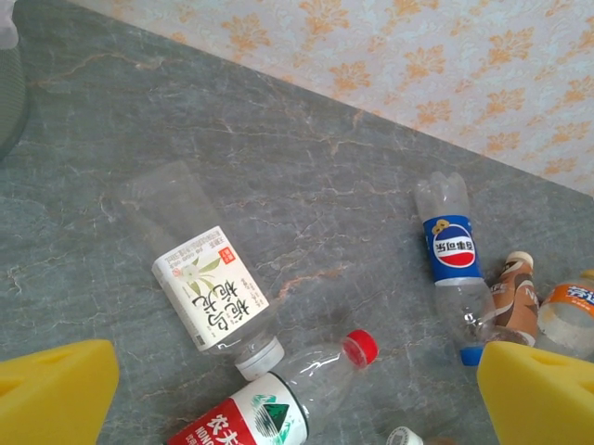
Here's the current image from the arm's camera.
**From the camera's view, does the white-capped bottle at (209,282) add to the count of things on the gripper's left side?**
Yes

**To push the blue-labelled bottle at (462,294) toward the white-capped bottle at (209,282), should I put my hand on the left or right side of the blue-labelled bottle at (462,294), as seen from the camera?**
Right

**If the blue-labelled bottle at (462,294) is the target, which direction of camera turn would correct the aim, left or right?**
Right

